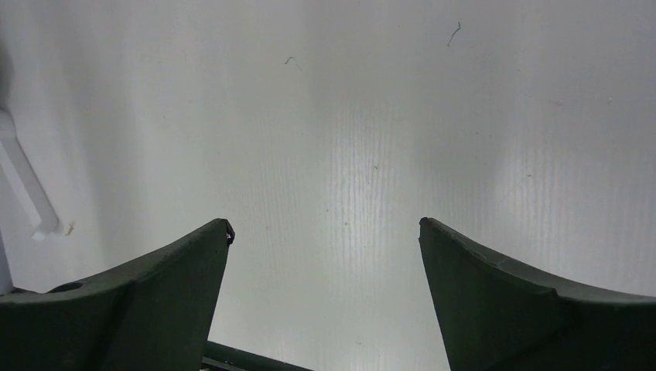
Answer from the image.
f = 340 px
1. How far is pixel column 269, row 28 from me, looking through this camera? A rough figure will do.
29 centimeters
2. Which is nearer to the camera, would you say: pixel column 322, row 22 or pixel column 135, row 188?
pixel column 322, row 22
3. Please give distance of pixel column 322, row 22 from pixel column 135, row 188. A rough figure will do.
30 centimeters
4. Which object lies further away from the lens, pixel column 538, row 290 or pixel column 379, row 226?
pixel column 379, row 226
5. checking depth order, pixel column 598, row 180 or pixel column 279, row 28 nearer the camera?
pixel column 598, row 180
